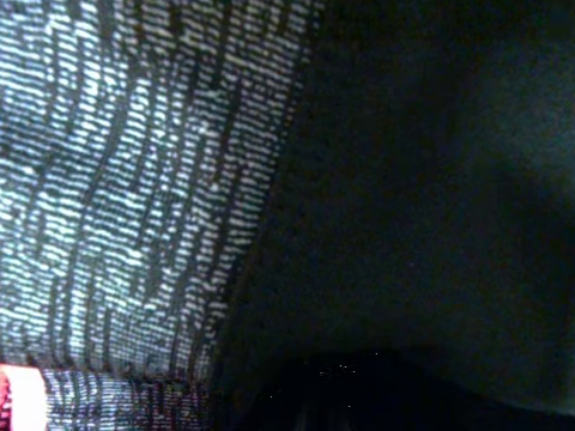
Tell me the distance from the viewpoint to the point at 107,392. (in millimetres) 85mm or so.
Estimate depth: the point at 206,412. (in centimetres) 8.7cm or so.
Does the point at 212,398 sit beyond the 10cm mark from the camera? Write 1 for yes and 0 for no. 0
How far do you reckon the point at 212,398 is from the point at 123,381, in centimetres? Looks like 2.0cm.
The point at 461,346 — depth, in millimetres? 97mm.
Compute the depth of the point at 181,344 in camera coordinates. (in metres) About 0.082m from the camera.
